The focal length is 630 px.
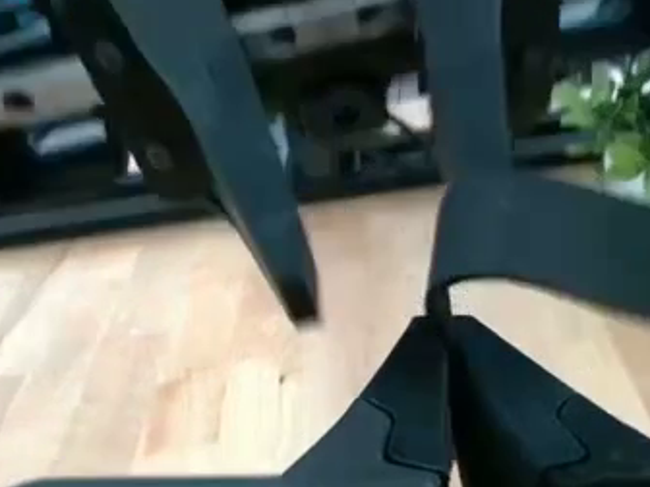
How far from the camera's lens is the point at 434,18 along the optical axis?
4.10 inches

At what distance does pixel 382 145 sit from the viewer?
0.567 metres

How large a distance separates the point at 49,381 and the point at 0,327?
8.5 cm

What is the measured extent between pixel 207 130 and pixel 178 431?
303mm

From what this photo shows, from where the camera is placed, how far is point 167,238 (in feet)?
1.754

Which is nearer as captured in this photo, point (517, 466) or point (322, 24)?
point (517, 466)

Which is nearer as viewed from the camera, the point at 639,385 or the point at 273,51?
the point at 273,51

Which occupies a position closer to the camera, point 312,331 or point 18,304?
point 312,331

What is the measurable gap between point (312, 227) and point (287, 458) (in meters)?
0.215

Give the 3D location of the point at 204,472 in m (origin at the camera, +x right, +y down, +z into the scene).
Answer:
(-0.064, 0.123, 0.345)

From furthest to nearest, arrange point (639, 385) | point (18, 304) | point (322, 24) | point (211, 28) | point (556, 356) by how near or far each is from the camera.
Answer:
point (18, 304) > point (556, 356) > point (639, 385) > point (322, 24) > point (211, 28)

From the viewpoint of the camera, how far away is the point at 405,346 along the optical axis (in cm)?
9.1

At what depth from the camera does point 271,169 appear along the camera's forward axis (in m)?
0.096

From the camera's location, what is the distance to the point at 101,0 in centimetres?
12.0

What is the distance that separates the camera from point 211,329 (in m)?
0.435

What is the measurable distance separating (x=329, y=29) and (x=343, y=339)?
0.283m

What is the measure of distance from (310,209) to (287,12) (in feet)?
1.287

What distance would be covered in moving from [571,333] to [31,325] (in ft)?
1.233

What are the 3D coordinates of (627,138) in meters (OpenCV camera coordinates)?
(0.184, -0.064, 0.363)

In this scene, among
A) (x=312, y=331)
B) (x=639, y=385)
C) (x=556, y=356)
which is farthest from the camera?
(x=312, y=331)

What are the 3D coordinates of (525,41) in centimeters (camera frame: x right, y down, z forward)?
(4.5, -4.5, 13.5)

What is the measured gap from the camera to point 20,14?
0.142 m

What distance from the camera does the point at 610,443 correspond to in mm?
61
